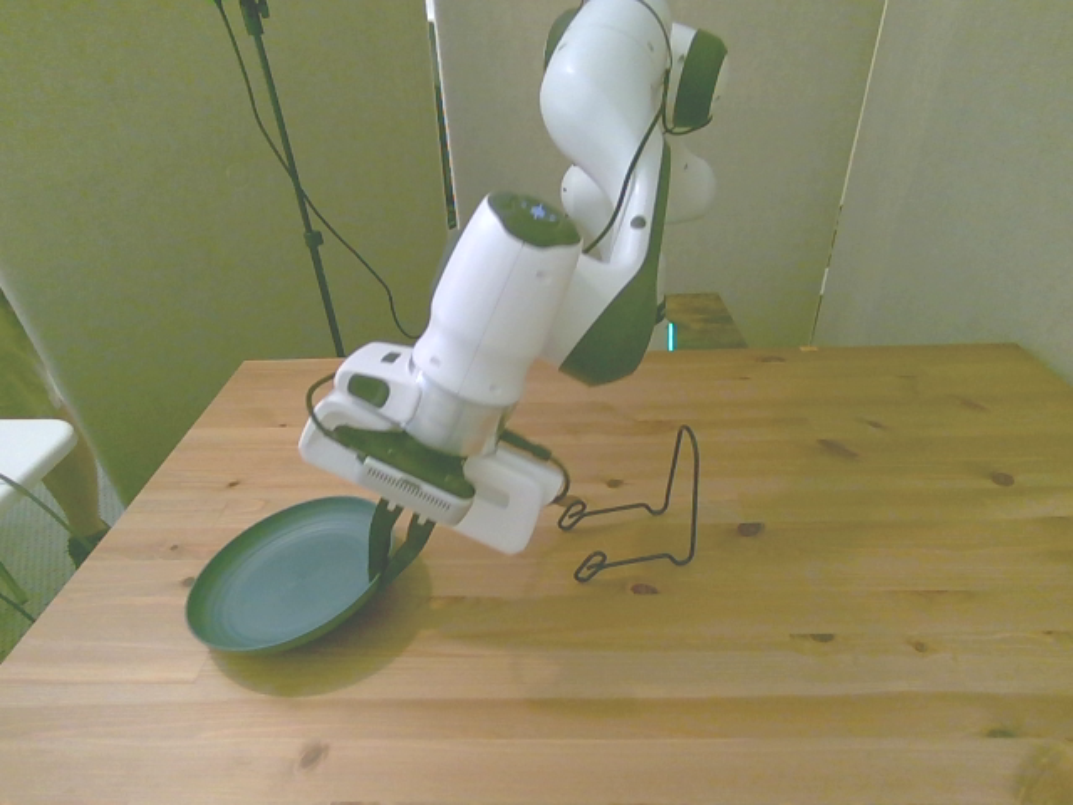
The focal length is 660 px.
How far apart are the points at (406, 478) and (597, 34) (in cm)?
42.7
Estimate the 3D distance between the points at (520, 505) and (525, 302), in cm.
16.7
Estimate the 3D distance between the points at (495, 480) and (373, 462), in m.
0.099
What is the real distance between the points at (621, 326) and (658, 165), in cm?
17.8
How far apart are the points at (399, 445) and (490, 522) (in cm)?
9.3
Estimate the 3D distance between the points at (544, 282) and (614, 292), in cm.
11.0
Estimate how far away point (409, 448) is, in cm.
50.9
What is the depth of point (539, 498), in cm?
50.5
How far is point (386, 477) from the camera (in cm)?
52.0
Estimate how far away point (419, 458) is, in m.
0.511
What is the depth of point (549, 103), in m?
0.609
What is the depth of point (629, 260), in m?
0.551
